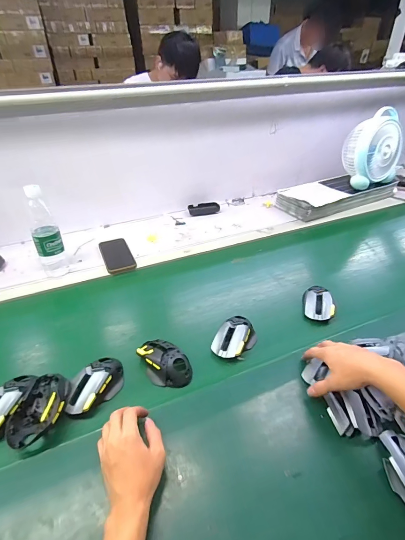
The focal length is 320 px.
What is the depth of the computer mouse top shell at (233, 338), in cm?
63.7
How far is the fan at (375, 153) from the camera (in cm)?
112.3
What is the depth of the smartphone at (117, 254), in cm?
90.1
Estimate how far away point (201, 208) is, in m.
1.108
